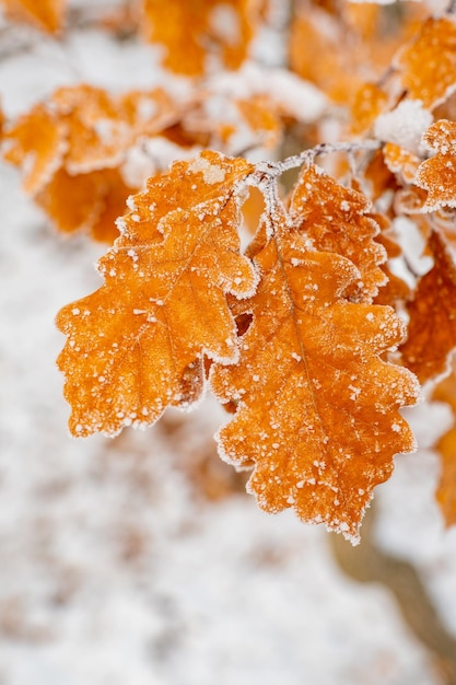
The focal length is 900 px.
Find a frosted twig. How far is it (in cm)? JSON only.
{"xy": [312, 155], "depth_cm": 25.3}
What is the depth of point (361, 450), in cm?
23.2
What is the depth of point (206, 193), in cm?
23.8
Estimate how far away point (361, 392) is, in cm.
23.1
